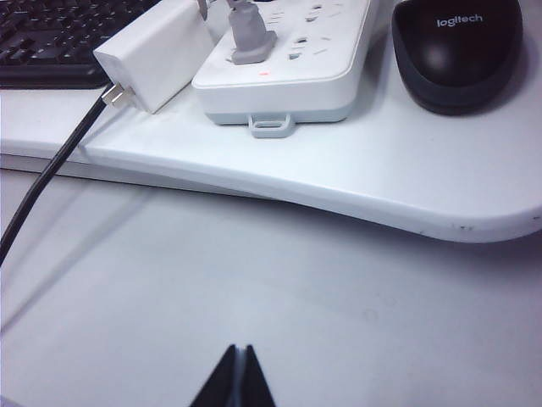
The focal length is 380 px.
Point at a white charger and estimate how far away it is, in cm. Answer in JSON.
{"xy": [151, 59], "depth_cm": 24.3}
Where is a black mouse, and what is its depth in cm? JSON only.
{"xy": [456, 47], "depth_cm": 17.9}
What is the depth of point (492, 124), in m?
0.18
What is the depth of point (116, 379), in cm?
19.9
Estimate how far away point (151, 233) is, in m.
0.26
